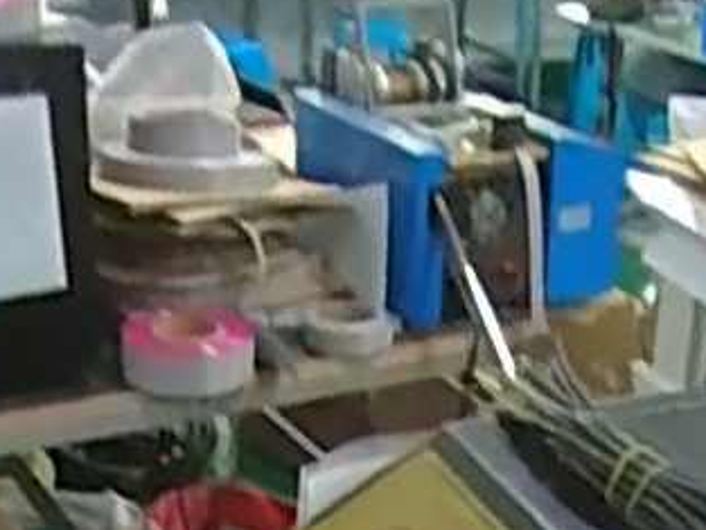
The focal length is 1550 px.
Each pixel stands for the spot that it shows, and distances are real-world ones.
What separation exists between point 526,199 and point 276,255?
0.346 m

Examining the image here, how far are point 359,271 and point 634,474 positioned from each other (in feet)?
4.422

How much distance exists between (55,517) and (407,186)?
1.196 meters

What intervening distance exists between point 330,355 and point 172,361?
207mm

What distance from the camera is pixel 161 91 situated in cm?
238.7

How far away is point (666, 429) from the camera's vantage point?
0.848m

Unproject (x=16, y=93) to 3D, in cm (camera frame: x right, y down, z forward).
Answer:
(-35.6, -18.0, 169.3)

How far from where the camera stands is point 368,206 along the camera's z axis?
2.104 meters

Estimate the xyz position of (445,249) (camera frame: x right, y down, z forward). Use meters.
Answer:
(0.119, -0.020, 1.995)

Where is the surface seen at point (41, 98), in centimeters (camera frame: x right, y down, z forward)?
(-32.8, -17.4, 168.2)

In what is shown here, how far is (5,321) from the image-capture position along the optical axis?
1877 mm

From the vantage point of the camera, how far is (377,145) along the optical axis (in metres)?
2.076

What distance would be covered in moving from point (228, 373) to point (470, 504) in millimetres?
1101

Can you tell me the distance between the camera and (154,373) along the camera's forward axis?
6.063 ft

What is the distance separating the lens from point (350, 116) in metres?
2.184

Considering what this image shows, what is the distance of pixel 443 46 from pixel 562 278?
0.391 meters

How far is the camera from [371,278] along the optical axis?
2.048 metres

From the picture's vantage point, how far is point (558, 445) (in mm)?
769
